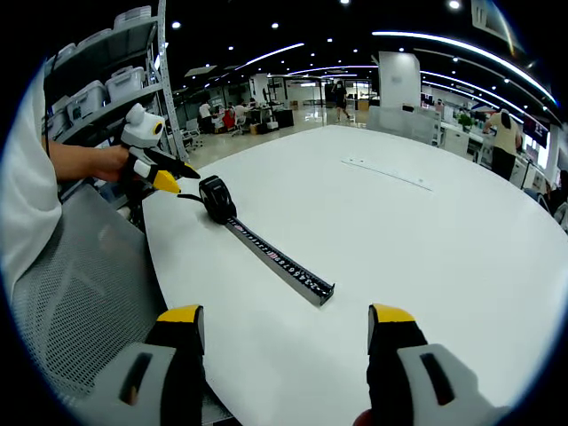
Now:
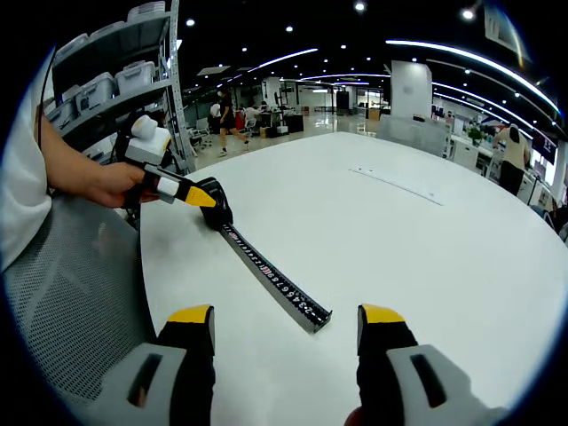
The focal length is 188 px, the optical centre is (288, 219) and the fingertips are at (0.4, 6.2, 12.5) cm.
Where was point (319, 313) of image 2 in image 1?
[323, 287]
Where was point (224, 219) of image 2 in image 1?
[228, 213]
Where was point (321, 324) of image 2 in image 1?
[326, 296]
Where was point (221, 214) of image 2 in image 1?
[225, 209]
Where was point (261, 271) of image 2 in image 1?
[269, 256]
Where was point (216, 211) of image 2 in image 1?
[221, 206]
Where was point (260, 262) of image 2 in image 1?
[266, 248]
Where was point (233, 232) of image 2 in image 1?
[238, 224]
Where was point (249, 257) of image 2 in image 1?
[256, 246]
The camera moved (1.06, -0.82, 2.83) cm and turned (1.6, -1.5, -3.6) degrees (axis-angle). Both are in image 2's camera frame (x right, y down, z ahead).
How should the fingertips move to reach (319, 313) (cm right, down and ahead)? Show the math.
Same point in image 1: (323, 287)
Lens distortion: too large to triangulate
Depth by eye ≈ 17.8 cm
Right of the camera ≈ 3.3 cm
Down from the camera ≈ 9.8 cm
From the fingertips = (right, down, depth) - fingertips = (3.3, 9.8, 17.8) - (0.4, 6.2, 12.5) = (2.9, 3.6, 5.3) cm
Would the fingertips close on that exact spot? no
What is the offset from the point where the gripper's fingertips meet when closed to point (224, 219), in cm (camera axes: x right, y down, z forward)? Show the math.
Same point in image 1: (228, 213)
Lens distortion: too large to triangulate
Depth by eye ≈ 32.4 cm
Right of the camera ≈ -11.5 cm
Down from the camera ≈ 0.0 cm
From the fingertips = (right, down, depth) - fingertips = (-11.5, 0.0, 32.4) - (0.4, 6.2, 12.5) = (-11.9, -6.2, 19.9) cm
Would the fingertips close on that exact spot? no
